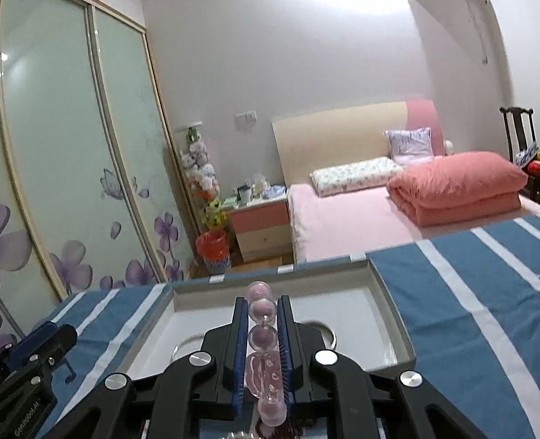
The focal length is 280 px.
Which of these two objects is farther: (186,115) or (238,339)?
(186,115)

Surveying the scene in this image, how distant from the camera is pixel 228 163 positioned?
2.34m

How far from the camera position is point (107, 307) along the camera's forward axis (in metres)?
0.48

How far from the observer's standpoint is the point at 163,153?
2120 millimetres

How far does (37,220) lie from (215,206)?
1501 millimetres

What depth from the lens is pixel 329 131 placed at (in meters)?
2.15

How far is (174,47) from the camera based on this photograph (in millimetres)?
2028

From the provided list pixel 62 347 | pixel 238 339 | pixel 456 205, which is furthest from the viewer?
pixel 456 205

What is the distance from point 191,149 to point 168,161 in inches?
9.91

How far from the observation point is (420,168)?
1.26 m

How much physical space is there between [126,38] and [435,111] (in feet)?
8.77

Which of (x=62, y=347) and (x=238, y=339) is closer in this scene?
(x=238, y=339)

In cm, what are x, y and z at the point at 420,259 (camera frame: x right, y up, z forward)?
(25.1, -6.3, 40.9)

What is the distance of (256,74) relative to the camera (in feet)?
6.89

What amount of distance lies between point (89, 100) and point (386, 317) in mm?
1715

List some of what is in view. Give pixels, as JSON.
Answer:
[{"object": "pink bead bracelet", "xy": [262, 339]}]

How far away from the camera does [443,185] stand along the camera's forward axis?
107.1 cm

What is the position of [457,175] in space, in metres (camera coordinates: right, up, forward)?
(0.876, 0.217, 1.068)
